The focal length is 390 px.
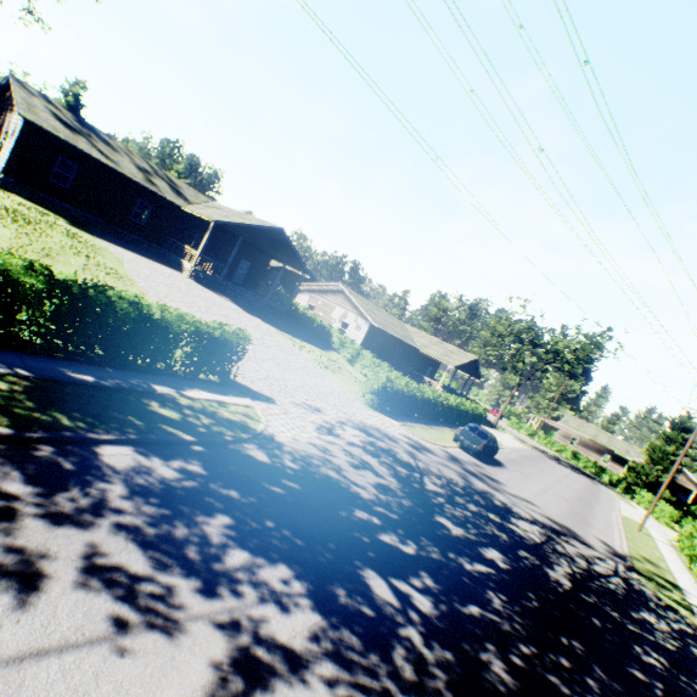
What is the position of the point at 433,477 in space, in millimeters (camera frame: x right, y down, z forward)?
(3214, 4891, 15126)

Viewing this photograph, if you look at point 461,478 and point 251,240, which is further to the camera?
point 251,240

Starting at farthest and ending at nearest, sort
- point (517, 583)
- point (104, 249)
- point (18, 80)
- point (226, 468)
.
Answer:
1. point (18, 80)
2. point (104, 249)
3. point (517, 583)
4. point (226, 468)

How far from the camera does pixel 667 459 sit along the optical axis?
153 feet

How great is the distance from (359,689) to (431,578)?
3.62 metres

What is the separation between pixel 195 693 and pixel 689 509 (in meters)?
62.0

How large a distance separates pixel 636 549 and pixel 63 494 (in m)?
25.9

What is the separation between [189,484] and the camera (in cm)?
692

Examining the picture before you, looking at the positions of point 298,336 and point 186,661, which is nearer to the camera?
point 186,661

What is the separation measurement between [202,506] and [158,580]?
5.81ft

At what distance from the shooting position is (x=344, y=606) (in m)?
6.05

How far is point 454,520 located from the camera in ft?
39.1

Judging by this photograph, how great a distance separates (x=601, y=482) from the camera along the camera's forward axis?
50.7 meters

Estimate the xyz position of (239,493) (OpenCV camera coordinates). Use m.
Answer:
(-2.11, 2.76, 7.47)

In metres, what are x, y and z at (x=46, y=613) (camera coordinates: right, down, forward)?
(-2.96, 2.60, 3.79)

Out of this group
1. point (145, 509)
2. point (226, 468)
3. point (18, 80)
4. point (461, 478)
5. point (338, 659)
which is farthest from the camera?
point (18, 80)

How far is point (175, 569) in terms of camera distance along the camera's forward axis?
506 centimetres

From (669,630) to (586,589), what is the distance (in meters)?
2.74

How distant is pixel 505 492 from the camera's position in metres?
18.9

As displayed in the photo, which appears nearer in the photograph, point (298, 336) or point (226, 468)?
point (226, 468)

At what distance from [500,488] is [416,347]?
82.7 ft

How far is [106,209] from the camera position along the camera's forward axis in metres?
25.4

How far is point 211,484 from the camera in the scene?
7263 mm
